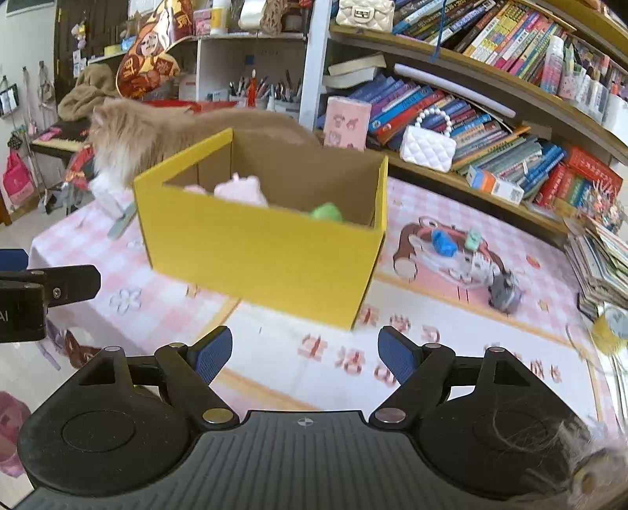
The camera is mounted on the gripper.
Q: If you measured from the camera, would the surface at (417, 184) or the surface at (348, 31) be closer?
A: The surface at (348, 31).
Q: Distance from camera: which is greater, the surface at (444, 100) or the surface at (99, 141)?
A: The surface at (444, 100).
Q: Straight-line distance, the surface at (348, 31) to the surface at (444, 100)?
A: 27.8 centimeters.
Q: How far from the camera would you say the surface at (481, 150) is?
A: 58.2 centimeters.
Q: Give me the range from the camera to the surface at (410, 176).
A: 68.1 centimeters.
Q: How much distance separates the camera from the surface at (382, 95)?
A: 62.7 centimeters.
